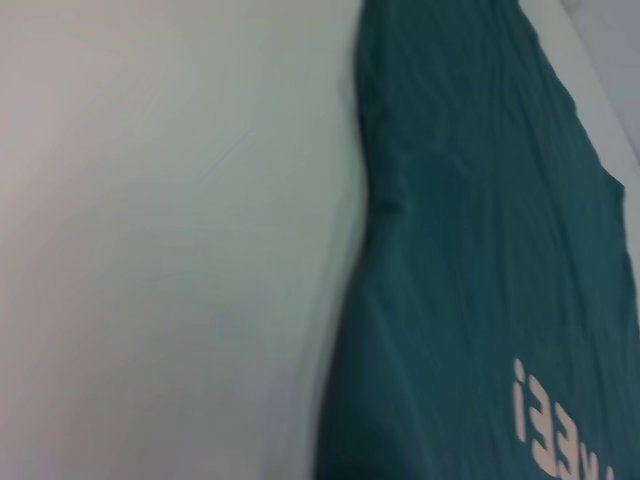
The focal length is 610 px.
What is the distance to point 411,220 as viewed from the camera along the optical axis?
288 mm

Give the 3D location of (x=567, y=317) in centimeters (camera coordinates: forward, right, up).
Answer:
(45.9, 19.0, -5.5)

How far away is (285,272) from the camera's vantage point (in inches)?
8.41

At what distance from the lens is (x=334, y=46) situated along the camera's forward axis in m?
0.294

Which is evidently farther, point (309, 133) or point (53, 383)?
point (309, 133)

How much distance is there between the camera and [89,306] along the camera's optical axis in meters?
0.149

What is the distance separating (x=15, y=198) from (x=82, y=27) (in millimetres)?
59

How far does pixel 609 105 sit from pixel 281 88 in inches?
37.20

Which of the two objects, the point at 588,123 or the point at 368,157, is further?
the point at 588,123

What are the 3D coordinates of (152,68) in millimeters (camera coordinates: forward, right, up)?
(190, -50, 54)

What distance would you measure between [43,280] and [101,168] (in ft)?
0.120

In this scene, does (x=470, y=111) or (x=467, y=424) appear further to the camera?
(x=470, y=111)

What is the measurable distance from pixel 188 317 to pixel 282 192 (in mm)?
71

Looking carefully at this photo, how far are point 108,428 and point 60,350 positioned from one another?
2.2cm

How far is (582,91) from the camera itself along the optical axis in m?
0.832

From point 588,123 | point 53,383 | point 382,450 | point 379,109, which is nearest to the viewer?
point 53,383

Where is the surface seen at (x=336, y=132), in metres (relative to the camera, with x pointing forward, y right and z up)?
(0.271, 0.010, 0.050)

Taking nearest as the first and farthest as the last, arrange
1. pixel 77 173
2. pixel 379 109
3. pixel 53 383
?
pixel 53 383, pixel 77 173, pixel 379 109

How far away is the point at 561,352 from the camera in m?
0.425

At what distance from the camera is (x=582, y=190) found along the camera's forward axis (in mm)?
636

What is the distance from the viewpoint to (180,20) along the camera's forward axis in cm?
20.7

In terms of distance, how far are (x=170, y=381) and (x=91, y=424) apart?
0.082 ft

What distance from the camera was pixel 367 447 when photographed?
0.207m
